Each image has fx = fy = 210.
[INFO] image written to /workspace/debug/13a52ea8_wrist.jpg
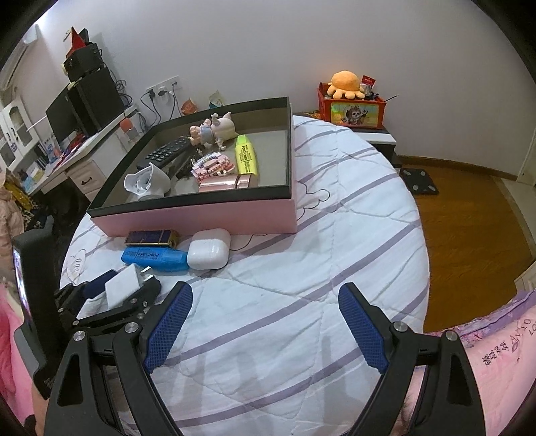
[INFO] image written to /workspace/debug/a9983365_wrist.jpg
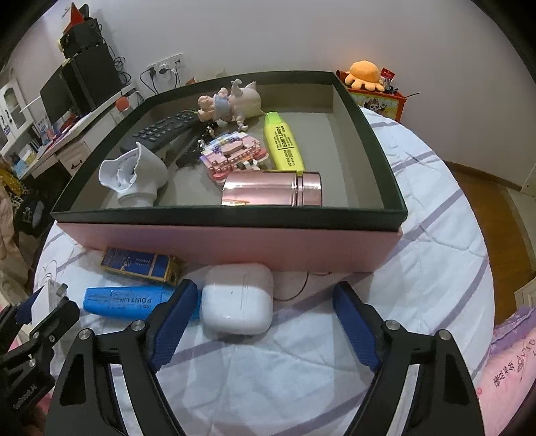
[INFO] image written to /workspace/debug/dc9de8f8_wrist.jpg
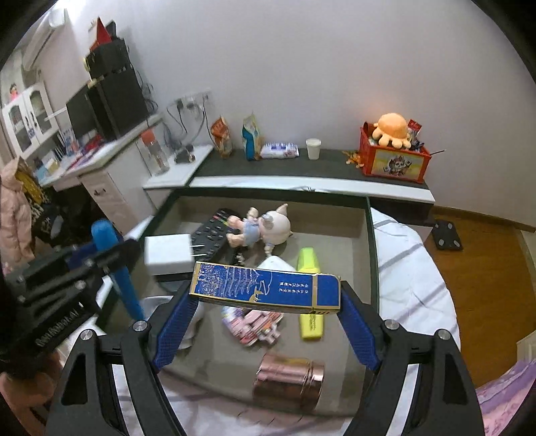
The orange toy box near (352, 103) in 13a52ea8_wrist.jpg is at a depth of 77.4 cm.
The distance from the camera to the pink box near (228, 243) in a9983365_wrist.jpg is 10.5 cm.
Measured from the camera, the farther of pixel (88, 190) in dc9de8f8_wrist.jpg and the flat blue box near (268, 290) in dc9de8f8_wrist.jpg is pixel (88, 190) in dc9de8f8_wrist.jpg.
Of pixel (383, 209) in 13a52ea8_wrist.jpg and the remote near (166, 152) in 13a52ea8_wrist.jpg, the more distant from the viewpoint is the remote near (166, 152) in 13a52ea8_wrist.jpg.
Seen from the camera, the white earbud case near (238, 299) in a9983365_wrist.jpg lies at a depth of 10.4 cm.
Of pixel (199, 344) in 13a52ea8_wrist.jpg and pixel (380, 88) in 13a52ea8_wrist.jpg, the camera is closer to pixel (199, 344) in 13a52ea8_wrist.jpg.
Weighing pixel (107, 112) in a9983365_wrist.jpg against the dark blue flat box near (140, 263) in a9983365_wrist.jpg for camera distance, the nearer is the dark blue flat box near (140, 263) in a9983365_wrist.jpg.
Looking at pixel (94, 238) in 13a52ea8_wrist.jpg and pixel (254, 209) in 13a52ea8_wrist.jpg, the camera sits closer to pixel (254, 209) in 13a52ea8_wrist.jpg.
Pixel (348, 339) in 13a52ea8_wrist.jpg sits 13.0 cm from the camera.
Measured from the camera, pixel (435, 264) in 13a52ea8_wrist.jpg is 78.3 cm away.
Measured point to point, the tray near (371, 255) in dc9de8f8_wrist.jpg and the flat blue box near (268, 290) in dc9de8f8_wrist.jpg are 13.8 cm apart.
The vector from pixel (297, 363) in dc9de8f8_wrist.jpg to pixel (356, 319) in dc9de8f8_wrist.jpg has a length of 8.9 cm.
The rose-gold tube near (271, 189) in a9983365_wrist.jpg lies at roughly 10.1 cm from the camera.
